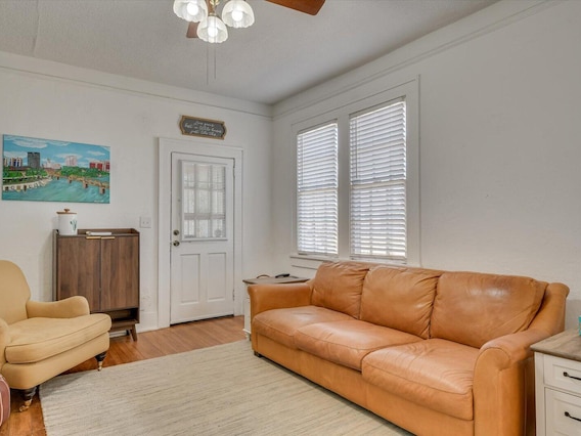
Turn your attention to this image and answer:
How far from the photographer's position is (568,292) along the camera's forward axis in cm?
230

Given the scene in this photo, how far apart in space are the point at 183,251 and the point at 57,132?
73.0 inches

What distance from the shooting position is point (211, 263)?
482 cm

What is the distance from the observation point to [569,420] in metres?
1.70

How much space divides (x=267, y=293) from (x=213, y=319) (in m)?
1.66

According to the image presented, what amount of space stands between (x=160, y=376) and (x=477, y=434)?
2321 millimetres

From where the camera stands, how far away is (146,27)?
10.3 ft

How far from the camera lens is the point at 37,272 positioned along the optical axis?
3728mm

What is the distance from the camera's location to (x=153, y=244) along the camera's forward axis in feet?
14.5

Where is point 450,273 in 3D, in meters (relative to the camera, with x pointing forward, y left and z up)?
(2.72, -1.17, -0.41)

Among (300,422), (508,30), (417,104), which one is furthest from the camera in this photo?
(417,104)

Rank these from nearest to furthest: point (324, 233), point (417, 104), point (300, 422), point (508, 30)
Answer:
point (300, 422), point (508, 30), point (417, 104), point (324, 233)

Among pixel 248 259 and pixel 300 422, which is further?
pixel 248 259

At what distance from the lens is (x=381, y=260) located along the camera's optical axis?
12.1ft

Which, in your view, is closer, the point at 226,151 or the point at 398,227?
the point at 398,227

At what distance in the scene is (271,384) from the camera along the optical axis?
112 inches

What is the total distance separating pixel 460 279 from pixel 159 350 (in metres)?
2.83

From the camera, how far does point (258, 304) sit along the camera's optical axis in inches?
135

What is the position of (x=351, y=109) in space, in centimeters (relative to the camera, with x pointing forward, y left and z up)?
(404, -66, 118)

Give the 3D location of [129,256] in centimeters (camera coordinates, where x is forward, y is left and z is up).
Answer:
(390, 169, -40)

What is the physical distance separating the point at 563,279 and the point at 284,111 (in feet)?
12.3

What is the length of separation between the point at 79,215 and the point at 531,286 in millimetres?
4105

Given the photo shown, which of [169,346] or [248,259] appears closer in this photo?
[169,346]
